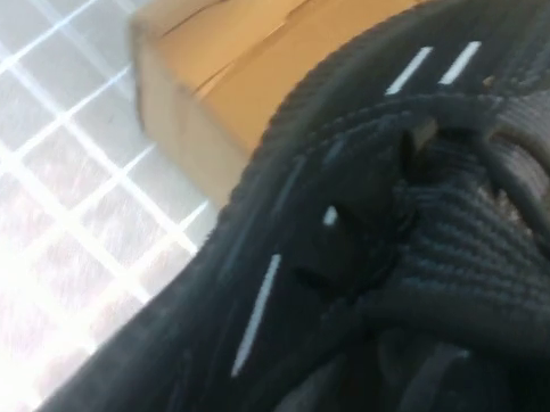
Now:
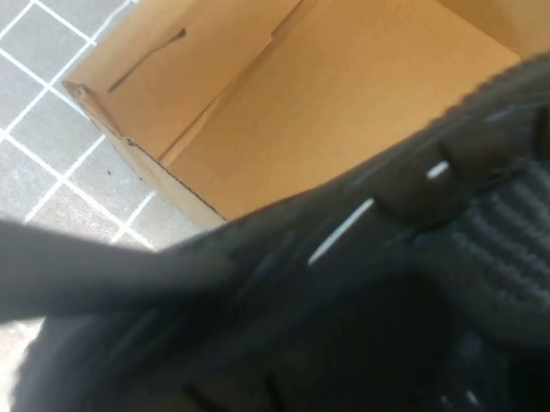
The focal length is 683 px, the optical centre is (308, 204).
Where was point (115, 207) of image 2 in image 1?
[113, 154]
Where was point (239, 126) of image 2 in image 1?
[245, 98]
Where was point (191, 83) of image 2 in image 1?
[216, 48]
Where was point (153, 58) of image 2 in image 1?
[202, 15]
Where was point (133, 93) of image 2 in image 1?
[175, 44]
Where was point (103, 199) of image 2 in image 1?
[101, 144]
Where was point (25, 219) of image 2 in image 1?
[20, 150]
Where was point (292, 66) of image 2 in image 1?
[300, 51]
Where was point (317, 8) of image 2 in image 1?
[329, 3]
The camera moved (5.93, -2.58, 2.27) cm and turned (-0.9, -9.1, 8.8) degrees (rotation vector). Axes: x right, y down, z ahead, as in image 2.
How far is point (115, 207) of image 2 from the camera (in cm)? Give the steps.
In image 1: (113, 154)
Lens distortion: small
With the camera's turn undone = (113, 154) rotated by (0.9, 9.1, -8.8) degrees = (220, 166)
Parallax in x = 220 − 115 = 105 px
Pixels from centre = 220 − 308 = -88 px
Depth = (focal length × move right − pixels from centre × move ahead) / parallax = (683 × 5.93 − (-88) × 2.27) / 105 = (4050.19 − (-199.76)) / 105 = 4249.95 / 105 = 40.5 cm
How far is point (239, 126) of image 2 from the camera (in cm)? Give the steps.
In image 1: (245, 98)
Lens distortion: small
With the camera's turn undone = (245, 98) rotated by (0.9, 9.1, -8.8) degrees = (337, 90)
Parallax in x = 337 − 239 = 98 px
Pixels from centre = 337 − 308 = 29 px
Depth = (focal length × move right − pixels from centre × move ahead) / parallax = (683 × 5.93 − 29 × 2.27) / 98 = (4050.19 − 65.83) / 98 = 3984.36 / 98 = 40.7 cm
